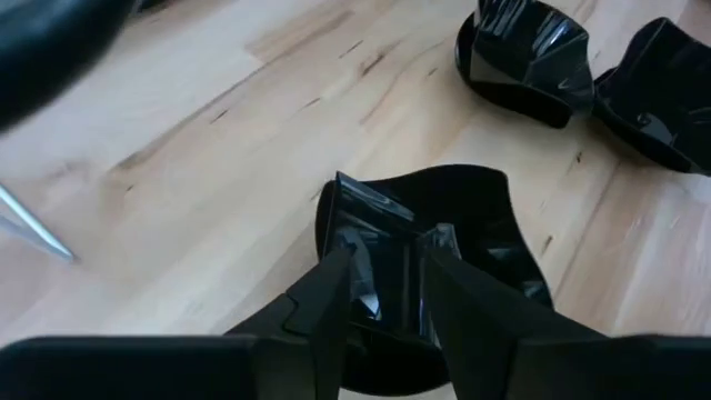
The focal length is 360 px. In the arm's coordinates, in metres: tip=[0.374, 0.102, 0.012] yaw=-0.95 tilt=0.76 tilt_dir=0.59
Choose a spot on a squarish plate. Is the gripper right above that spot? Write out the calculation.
Squarish plate: at (446, 222)
Spot straight below the gripper: (380, 289)
Gap right in the image ≈ 0.031 m
Gap up in the image ≈ 0.032 m
Image right, in the arm's axes = (cos(yaw), sin(yaw)) = (cos(-0.95), sin(-0.95)) = (0.582, -0.813)
Image up, in the arm's axes = (-sin(yaw), cos(yaw)) = (0.813, 0.582)
Move = gap right × image right + gap up × image up = 0.031 × (0.582, -0.813) + 0.032 × (0.813, 0.582) = (0.044, -0.007) m
Target = tip + move = (0.374, 0.102) + (0.044, -0.007) = (0.418, 0.095) m
Distance to move = √(0.044² + (-0.007)²) = 0.045 m
Lined up (within 0.02 m)? 0.045 ≥ 0.02, so no
